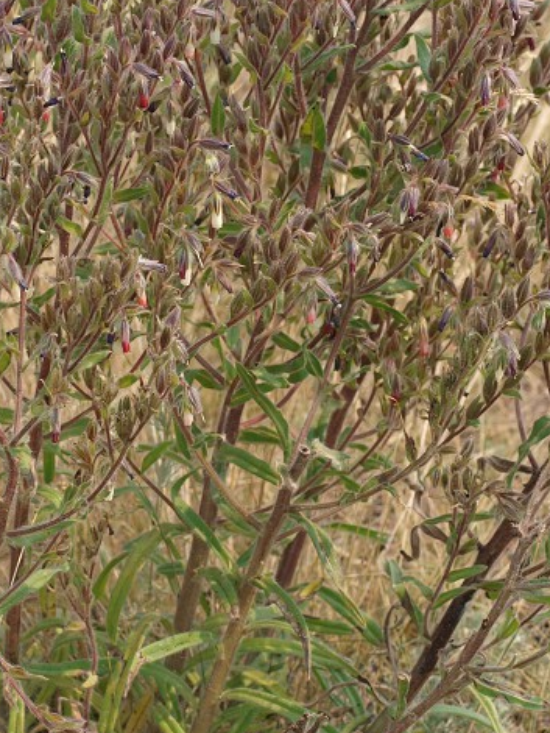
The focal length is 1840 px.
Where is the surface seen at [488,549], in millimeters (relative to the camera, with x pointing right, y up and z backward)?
(314, -269, -2719)

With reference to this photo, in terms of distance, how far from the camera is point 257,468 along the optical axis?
2.64 metres

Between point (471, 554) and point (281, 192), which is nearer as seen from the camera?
point (281, 192)

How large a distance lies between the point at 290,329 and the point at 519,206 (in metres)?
0.98

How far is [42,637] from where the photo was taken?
299 cm

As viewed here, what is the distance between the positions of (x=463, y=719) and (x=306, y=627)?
640 mm

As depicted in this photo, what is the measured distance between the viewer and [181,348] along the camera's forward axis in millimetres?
2391

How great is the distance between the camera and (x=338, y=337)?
2.59 meters

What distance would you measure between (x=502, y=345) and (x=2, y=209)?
688 millimetres

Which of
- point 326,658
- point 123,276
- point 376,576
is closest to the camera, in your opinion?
point 123,276

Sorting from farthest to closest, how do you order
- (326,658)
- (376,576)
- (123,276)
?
(376,576) → (326,658) → (123,276)

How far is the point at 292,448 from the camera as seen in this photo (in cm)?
269

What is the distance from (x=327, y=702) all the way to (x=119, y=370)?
103 centimetres

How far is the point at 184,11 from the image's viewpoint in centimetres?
238

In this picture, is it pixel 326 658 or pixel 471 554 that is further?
pixel 471 554

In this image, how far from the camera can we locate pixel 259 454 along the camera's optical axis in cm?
334

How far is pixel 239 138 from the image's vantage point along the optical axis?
2.45 meters

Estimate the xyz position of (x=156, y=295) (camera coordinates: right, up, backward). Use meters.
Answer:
(-0.15, 0.09, -2.41)

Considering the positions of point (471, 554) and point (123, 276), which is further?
point (471, 554)

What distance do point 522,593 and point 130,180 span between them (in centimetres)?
81

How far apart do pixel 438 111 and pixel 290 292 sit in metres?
0.34

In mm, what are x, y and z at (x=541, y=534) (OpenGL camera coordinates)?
(372, -234, -2580)

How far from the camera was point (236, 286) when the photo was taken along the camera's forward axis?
3635mm
